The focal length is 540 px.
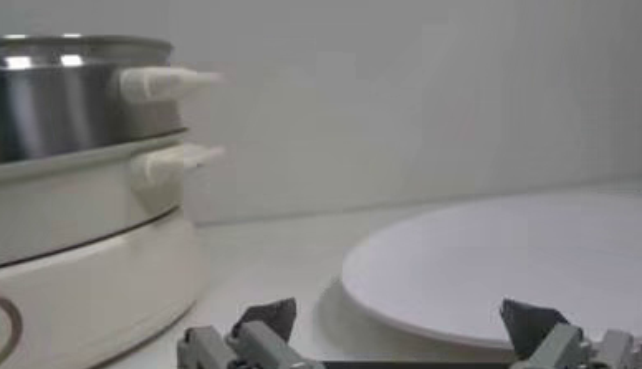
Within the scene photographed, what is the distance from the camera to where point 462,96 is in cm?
66.7

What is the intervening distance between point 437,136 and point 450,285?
0.31 m

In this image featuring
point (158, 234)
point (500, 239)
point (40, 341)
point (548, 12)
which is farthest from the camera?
point (548, 12)

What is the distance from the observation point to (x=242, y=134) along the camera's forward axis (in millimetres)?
695

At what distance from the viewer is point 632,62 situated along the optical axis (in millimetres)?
639

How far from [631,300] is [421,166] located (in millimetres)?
372

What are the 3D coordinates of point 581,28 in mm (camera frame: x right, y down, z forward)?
(320, -191, 635)

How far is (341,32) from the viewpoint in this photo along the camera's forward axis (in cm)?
65.8

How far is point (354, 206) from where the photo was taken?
71.2cm

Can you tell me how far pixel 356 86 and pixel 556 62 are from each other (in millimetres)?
252

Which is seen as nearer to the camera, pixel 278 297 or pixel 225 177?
pixel 278 297

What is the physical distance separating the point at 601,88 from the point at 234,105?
46.2 cm

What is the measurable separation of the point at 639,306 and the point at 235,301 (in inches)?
12.12

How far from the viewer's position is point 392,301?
1.207 ft

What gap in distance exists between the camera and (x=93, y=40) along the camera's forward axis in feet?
1.22

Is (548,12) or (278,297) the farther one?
(548,12)

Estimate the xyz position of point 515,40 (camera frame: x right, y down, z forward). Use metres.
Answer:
(0.240, -0.177, 0.645)

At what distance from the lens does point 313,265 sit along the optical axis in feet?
1.74

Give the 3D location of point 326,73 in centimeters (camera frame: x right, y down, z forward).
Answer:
(0.9, -13.7, 67.2)

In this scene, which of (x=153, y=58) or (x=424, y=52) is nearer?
(x=153, y=58)

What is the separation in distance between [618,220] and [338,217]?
32.9 centimetres

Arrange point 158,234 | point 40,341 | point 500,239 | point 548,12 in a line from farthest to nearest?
point 548,12
point 500,239
point 158,234
point 40,341

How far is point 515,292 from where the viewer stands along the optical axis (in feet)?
1.28
